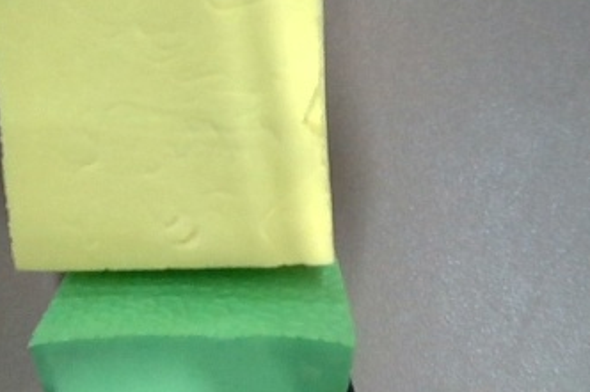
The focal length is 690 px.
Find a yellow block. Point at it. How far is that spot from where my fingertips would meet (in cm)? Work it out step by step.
Where the fingertips would meet: at (206, 389), depth: about 16.4 cm
Yellow block: at (159, 82), depth: about 12.6 cm
Forward = object depth - fingertip depth = 12.6 - 16.4 = -3.8 cm
Right of the fingertips: about -0.6 cm
Down from the fingertips: about -7.0 cm
Distance = sqrt(forward^2 + right^2 + down^2) = sqrt((-3.8)^2 + (-0.6)^2 + (-7.0)^2) = 8.0 cm
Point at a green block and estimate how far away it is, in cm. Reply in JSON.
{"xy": [194, 380], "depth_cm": 12.4}
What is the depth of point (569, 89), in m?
0.176
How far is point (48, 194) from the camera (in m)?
0.129
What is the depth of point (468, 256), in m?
0.186
